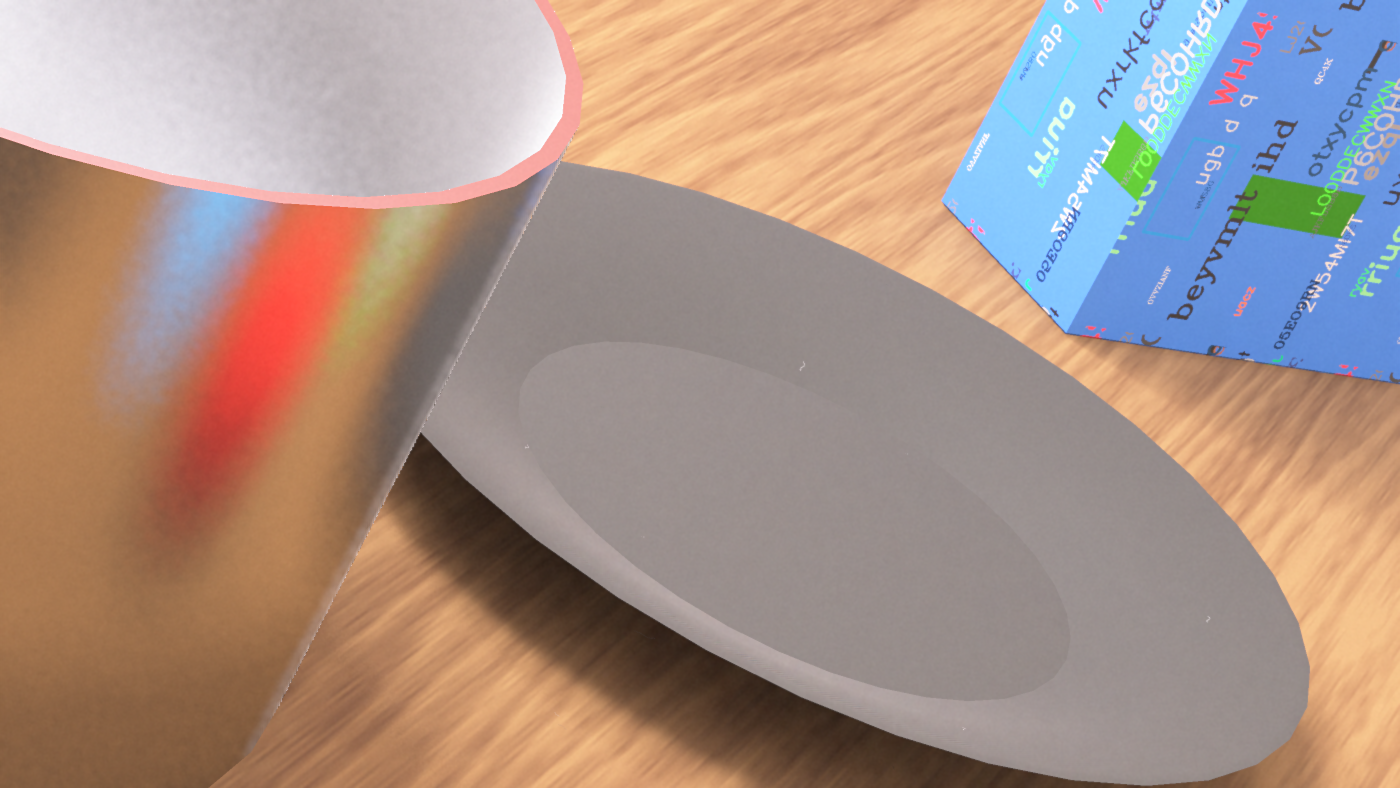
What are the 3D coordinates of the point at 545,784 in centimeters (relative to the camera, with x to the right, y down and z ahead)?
(-2.6, 6.6, 74.4)

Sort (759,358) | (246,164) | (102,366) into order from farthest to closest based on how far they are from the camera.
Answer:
(759,358)
(246,164)
(102,366)

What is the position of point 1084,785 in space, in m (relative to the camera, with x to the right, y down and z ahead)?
(0.072, 0.074, 0.832)

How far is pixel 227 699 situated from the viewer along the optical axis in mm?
680

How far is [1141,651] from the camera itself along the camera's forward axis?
87.2 centimetres

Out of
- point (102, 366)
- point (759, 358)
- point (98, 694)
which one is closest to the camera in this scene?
point (102, 366)

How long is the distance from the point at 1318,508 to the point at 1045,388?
92 mm

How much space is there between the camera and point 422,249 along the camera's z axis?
0.637 m

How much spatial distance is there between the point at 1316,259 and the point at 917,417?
0.541 feet

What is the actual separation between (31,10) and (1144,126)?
1.041ft

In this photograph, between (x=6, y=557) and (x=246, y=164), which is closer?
(x=6, y=557)

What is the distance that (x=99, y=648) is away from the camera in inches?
25.41

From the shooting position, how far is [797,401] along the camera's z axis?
91.7cm

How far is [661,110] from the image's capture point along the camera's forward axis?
1.038 m

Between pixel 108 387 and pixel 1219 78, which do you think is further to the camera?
pixel 1219 78

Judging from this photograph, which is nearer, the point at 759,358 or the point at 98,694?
the point at 98,694

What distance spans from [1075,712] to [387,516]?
13.7cm

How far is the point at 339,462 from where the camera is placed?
0.659 m

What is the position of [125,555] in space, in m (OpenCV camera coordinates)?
(-0.082, 0.023, 0.636)

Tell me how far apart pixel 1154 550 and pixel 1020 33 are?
32.6 centimetres

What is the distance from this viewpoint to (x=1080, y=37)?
103.3 cm

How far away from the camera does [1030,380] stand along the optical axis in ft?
3.103

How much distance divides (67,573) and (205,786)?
0.241 feet
